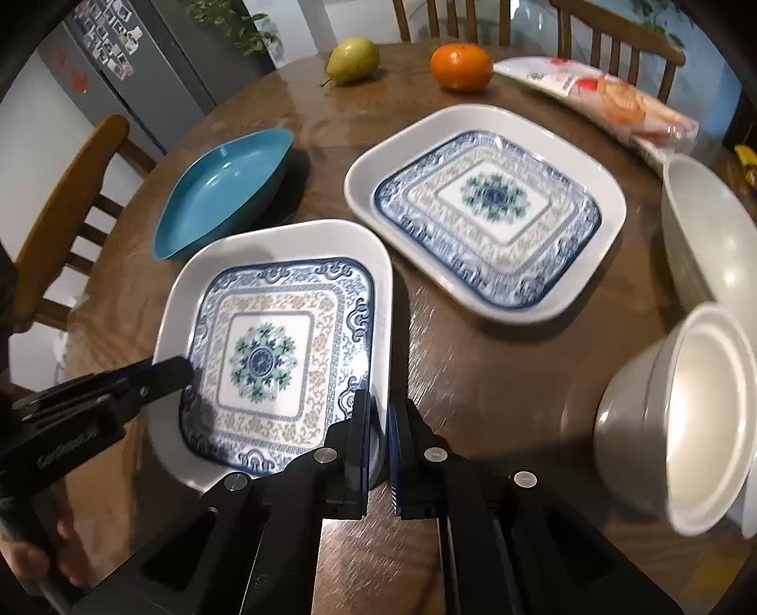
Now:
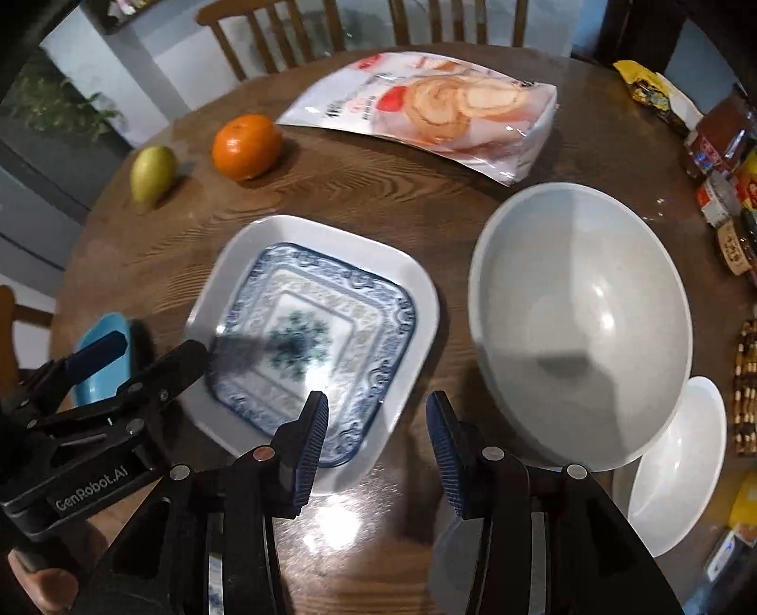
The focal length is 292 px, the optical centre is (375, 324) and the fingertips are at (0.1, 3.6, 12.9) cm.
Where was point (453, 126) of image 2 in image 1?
[632, 113]
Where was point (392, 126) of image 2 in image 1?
[586, 99]
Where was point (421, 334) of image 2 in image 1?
[606, 230]
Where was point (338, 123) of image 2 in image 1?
[541, 84]
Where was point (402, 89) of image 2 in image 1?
[595, 80]
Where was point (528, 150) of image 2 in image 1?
[680, 149]
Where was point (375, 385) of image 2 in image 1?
[565, 250]
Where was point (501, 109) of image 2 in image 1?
[666, 115]
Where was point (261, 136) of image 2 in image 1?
[481, 61]
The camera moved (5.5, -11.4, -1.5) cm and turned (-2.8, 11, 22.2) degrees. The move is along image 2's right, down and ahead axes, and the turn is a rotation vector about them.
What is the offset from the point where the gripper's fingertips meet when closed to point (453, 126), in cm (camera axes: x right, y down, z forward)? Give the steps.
Same point in image 1: (632, 113)
Lens distortion: too large to triangulate
Depth by eye ≈ 15.1 cm
Right of the camera ≈ 4.9 cm
Down from the camera ≈ -12.6 cm
From the fingertips = (right, down, depth) - fingertips = (4.9, -12.6, 15.1) - (0.1, 3.6, 12.9) = (4.8, -16.2, 2.2) cm
Between the fingers? no
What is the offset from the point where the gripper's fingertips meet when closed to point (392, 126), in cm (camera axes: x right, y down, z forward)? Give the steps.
Same point in image 1: (586, 99)
Lens distortion: too large to triangulate
Depth by eye ≈ 17.5 cm
Right of the camera ≈ 1.2 cm
Down from the camera ≈ -14.2 cm
From the fingertips = (right, down, depth) - fingertips = (1.2, -14.2, 17.5) - (0.1, 3.6, 12.9) = (1.1, -17.8, 4.6) cm
Between the fingers? no
